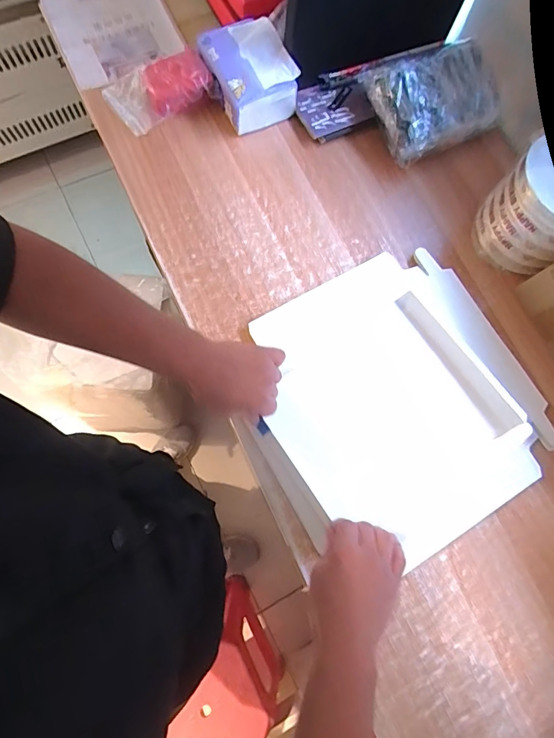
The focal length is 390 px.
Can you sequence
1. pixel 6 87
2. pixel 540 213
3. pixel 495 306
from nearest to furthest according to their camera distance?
pixel 540 213 < pixel 495 306 < pixel 6 87

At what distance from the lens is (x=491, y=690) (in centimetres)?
44.5

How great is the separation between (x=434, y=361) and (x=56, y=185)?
5.055ft

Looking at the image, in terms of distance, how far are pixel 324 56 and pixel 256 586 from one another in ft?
4.13

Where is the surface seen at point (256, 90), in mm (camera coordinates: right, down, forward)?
(-28, -386, 547)

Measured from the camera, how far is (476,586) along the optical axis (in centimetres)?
47.1

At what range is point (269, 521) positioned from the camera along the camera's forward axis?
120.5 centimetres

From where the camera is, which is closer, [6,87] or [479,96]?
[479,96]

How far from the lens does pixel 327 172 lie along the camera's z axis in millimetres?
597

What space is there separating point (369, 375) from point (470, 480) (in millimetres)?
178

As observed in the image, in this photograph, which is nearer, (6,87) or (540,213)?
(540,213)

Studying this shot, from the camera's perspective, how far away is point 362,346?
519 mm

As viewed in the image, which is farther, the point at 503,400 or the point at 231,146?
the point at 231,146

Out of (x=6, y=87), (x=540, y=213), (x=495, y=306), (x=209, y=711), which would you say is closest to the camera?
(x=540, y=213)

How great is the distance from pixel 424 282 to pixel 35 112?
132.8 cm

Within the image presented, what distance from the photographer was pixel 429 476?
489 millimetres

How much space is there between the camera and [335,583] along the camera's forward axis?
1.193ft

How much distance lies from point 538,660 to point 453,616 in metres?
0.11

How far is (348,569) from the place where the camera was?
36.7 centimetres

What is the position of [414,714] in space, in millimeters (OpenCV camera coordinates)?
(152, 383, 437)

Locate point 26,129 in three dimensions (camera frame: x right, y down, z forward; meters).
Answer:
(-0.788, -0.754, 1.242)

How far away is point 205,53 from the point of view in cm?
56.5

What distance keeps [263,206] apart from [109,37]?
44.2 cm
